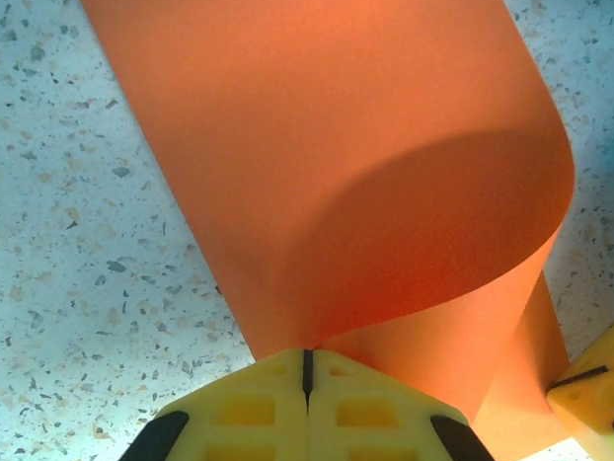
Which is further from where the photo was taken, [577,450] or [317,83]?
[577,450]

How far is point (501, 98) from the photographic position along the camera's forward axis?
10.7 centimetres

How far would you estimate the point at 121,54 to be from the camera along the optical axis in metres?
0.097

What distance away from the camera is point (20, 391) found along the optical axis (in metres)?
0.109

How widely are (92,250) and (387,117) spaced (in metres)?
0.090

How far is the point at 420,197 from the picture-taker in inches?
4.28

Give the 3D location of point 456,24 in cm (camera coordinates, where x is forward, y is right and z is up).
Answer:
(10.4, 4.1, 5.6)

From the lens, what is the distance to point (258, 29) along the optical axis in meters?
0.099

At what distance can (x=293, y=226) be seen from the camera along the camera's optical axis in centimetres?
10.7

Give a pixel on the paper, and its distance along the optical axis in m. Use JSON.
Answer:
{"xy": [324, 171], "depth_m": 0.106}

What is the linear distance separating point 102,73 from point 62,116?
0.015 m

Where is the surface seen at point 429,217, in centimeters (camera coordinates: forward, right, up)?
(10.8, 3.5, 0.4)

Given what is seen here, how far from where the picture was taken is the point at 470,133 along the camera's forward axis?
0.108 m

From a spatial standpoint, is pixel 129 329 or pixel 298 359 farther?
pixel 129 329

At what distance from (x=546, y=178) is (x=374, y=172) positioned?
47 mm

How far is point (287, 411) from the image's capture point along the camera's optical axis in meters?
0.064
